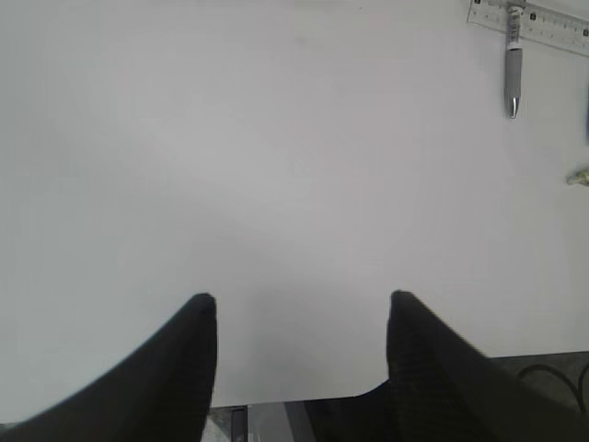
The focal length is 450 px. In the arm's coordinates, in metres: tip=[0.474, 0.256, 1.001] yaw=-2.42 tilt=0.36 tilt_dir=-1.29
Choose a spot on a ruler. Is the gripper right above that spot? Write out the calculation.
Ruler: at (547, 27)
Spot straight below the gripper: (251, 233)
Offset right in the picture ≈ 0.245 m
Offset up in the picture ≈ 0.169 m
Picture right, in the arm's axes = (cos(yaw), sin(yaw)) = (cos(-2.42), sin(-2.42)) = (-0.751, -0.661)
Picture up, in the arm's axes = (-sin(yaw), cos(yaw)) = (0.661, -0.751)
Move = offset right × picture right + offset up × picture up = 0.245 × (-0.751, -0.661) + 0.169 × (0.661, -0.751) = (-0.072, -0.289) m
Target = tip + move = (0.474, 0.256) + (-0.072, -0.289) = (0.402, -0.033) m
Distance to move = √((-0.072)² + (-0.289)²) = 0.298 m
Lined up (within 0.02 m)? 0.298 ≥ 0.02, so no
